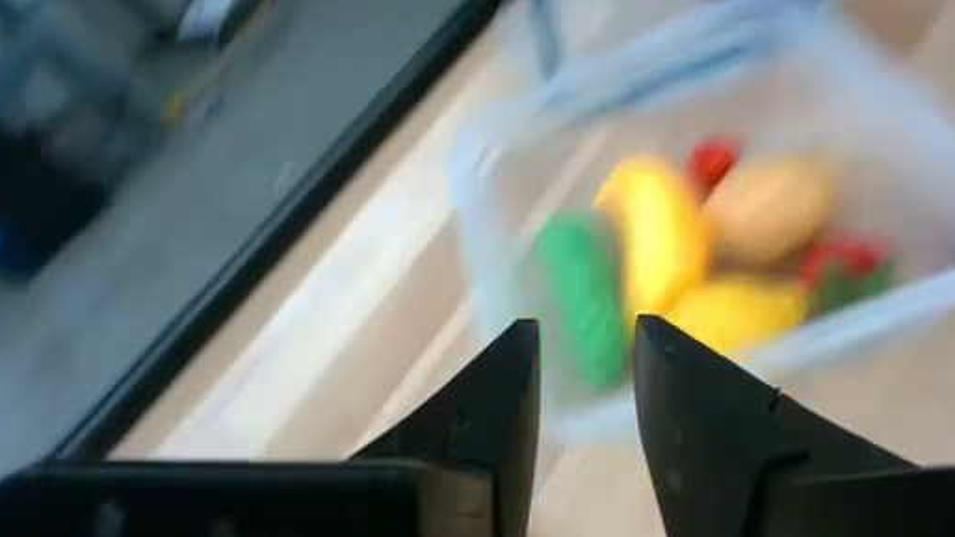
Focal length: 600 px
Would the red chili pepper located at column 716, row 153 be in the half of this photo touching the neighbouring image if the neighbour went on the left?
no
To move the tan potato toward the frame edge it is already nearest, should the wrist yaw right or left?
left
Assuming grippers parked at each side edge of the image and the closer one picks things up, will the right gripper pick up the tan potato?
yes
